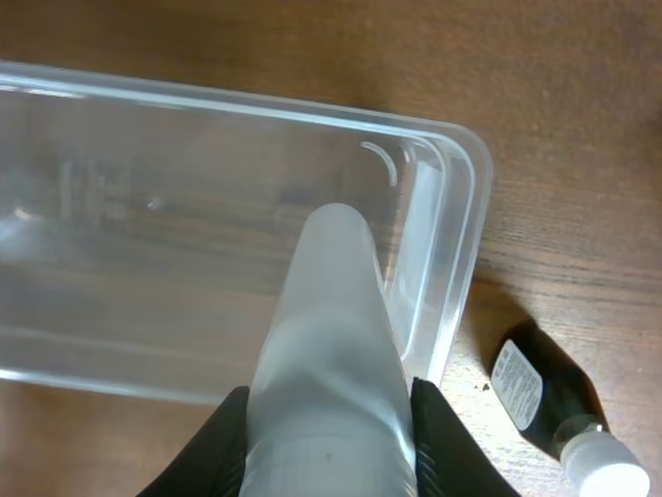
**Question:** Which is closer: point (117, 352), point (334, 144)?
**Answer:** Point (334, 144)

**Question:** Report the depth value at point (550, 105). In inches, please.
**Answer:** About 10.2 inches

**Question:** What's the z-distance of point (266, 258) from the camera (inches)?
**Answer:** About 11.2 inches

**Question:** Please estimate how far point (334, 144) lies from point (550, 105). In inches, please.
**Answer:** About 4.9 inches

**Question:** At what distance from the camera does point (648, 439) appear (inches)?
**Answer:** About 13.0 inches

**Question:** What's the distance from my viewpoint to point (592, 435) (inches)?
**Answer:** About 8.5 inches

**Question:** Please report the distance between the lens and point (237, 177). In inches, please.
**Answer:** About 10.6 inches

